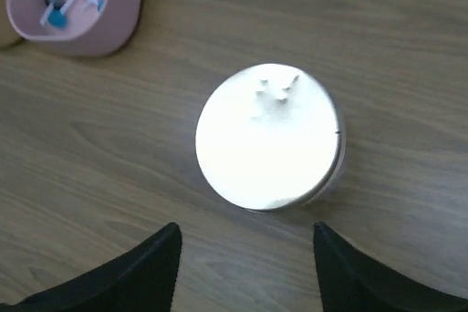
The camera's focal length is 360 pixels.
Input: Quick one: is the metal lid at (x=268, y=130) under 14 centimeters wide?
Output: Yes.
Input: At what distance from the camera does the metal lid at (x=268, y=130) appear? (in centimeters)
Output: 18.6
